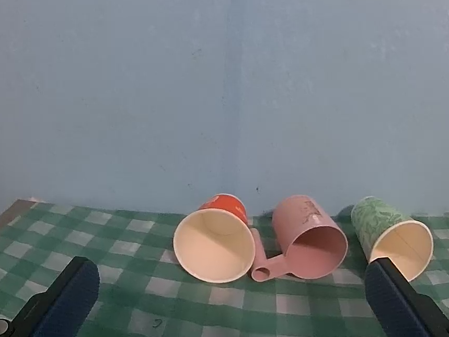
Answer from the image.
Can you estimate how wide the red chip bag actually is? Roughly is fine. I can't see the red chip bag here.
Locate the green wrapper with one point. I can't tell, because I don't see any green wrapper.
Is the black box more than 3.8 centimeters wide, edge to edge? This image doesn't seem to have a black box in it.
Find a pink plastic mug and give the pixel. [310, 244]
